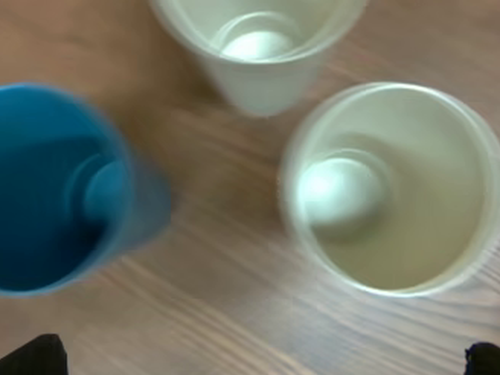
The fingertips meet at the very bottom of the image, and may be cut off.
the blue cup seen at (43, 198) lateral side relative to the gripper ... left
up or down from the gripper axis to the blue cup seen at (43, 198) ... down
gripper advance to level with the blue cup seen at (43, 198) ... 8.2 inches
